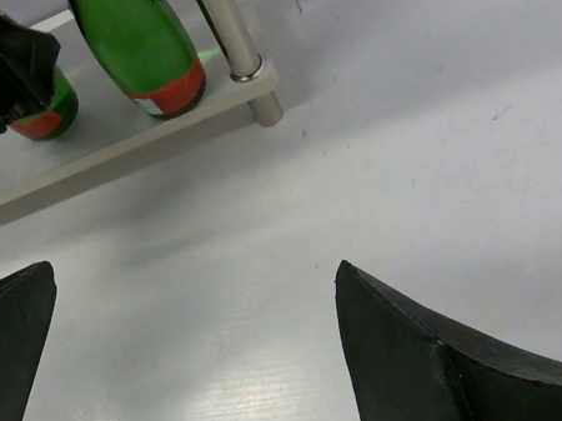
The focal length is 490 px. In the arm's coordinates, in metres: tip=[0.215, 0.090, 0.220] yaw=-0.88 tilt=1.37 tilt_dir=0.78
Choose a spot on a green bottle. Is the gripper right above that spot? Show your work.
Green bottle: pixel (138, 38)
Where the gripper would land: (333, 383)
Offset right in the image ≈ -0.080 m
Offset up in the image ≈ 0.208 m
Image right, in the arm's axes = (cos(yaw), sin(yaw)) = (cos(-0.88), sin(-0.88)) = (0.637, -0.771)
Image up, in the arm's axes = (-sin(yaw), cos(yaw)) = (0.771, 0.637)
Move = offset right × image right + offset up × image up = -0.080 × (0.637, -0.771) + 0.208 × (0.771, 0.637) = (0.109, 0.194) m
Goal = tip + move = (0.215, 0.090) + (0.109, 0.194) = (0.324, 0.284) m
Length of the move = √(0.109² + 0.194²) = 0.223 m
Lined up (within 0.02 m)? 0.223 ≥ 0.02, so no
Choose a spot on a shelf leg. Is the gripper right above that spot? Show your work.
Shelf leg: pixel (242, 65)
Where the gripper would land: (333, 383)
Offset right in the image ≈ -0.029 m
Offset up in the image ≈ 0.225 m
Image right, in the arm's axes = (cos(yaw), sin(yaw)) = (cos(-0.88), sin(-0.88)) = (0.637, -0.771)
Image up, in the arm's axes = (-sin(yaw), cos(yaw)) = (0.771, 0.637)
Move = offset right × image right + offset up × image up = -0.029 × (0.637, -0.771) + 0.225 × (0.771, 0.637) = (0.155, 0.166) m
Goal = tip + move = (0.215, 0.090) + (0.155, 0.166) = (0.370, 0.256) m
Length of the move = √(0.155² + 0.166²) = 0.227 m
Lined up (within 0.02 m)? 0.227 ≥ 0.02, so no
